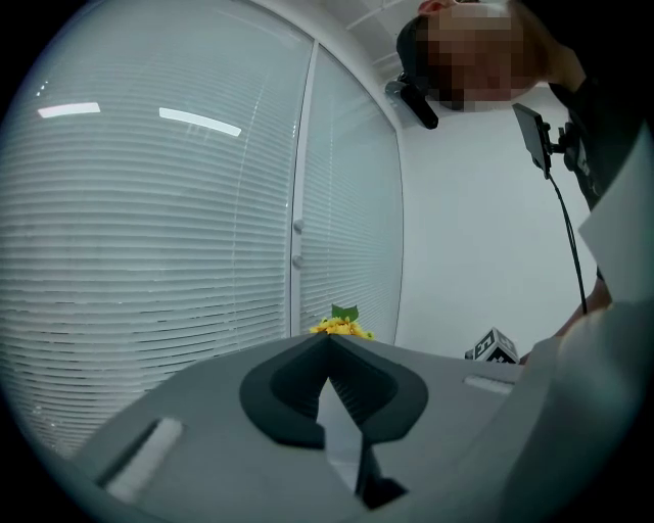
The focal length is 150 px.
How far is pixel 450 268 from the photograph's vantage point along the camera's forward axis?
3.633ft

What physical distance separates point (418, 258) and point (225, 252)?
1429mm

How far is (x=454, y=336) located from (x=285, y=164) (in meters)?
1.682

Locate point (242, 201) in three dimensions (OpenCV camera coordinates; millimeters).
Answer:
(-220, -153, 359)

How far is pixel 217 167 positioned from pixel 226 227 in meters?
0.156

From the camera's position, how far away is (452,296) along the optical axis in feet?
3.550

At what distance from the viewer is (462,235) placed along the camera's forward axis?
104.9 centimetres

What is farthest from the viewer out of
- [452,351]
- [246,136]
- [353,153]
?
[452,351]

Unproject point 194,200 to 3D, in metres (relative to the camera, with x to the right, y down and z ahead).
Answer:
(-0.301, -0.136, 0.274)

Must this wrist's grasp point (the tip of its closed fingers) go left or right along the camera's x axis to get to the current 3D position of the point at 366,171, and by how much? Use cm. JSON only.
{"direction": "right", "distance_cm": 21.4}

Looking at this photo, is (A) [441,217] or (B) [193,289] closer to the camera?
(B) [193,289]

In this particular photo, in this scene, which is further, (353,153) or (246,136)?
(353,153)

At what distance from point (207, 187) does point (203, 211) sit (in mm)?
61

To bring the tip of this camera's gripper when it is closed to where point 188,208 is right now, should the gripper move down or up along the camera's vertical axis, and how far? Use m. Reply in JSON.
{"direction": "up", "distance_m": 0.169}

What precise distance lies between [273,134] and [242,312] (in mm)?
542

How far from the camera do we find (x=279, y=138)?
1.345 ft

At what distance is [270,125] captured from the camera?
37.9cm

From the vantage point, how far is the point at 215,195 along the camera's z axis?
0.307 metres

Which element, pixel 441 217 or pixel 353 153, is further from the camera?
pixel 441 217

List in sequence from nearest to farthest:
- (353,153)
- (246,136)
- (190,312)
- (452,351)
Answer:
(190,312)
(246,136)
(353,153)
(452,351)

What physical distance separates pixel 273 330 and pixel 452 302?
139.7cm

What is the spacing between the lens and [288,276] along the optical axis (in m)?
0.467

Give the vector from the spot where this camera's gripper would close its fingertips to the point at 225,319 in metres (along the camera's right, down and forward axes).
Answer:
(-0.266, 0.097, 0.227)

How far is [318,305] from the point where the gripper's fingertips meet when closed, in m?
0.465

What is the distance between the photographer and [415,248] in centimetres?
129.9

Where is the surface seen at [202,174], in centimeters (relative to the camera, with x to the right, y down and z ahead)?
(-29.3, -20.4, 27.7)

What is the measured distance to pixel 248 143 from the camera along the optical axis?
34.6 cm
